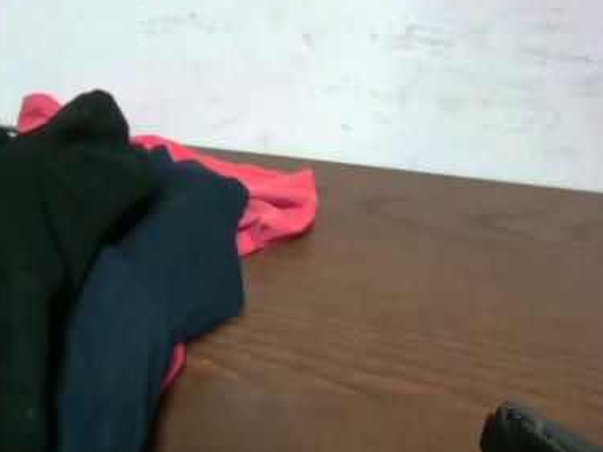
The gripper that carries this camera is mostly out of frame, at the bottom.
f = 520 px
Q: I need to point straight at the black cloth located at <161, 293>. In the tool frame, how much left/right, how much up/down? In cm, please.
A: left: 4.7 and down: 8.6
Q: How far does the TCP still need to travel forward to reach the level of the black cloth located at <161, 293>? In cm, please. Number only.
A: 19.0
